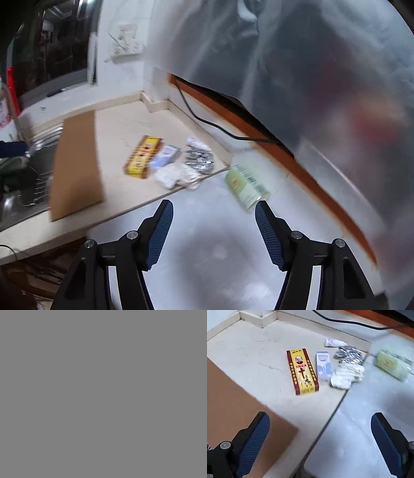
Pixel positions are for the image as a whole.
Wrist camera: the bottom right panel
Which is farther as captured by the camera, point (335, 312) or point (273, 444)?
point (335, 312)

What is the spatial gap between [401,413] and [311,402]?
24.3 cm

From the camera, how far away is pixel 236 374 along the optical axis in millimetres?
433

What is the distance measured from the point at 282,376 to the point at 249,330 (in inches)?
12.25

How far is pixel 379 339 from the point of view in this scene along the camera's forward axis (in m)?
0.43

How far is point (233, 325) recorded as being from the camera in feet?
1.98

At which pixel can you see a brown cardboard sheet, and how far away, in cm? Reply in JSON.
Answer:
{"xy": [224, 404], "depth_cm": 37.2}

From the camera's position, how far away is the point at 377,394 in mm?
403

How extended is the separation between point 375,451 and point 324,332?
16.72 inches

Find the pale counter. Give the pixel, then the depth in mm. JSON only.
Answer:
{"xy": [244, 353], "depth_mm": 489}

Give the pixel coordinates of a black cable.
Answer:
[325, 317]

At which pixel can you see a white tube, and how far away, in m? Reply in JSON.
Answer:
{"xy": [334, 342], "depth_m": 0.489}

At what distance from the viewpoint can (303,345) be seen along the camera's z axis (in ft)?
1.68

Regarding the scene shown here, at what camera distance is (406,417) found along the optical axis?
364 millimetres

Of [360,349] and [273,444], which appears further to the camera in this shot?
[360,349]

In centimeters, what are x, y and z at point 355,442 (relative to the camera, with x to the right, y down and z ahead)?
(10.1, 11.2, 33.6)

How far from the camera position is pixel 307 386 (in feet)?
1.25

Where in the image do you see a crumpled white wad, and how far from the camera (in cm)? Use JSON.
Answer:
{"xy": [346, 376], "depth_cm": 39.6}

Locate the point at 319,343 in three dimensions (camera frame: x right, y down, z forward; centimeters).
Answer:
(3.0, -17.4, 51.9)

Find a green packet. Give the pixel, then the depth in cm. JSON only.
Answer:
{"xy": [393, 364], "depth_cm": 39.4}

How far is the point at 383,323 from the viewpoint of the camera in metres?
0.39

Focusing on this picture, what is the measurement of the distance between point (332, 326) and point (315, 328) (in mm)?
73
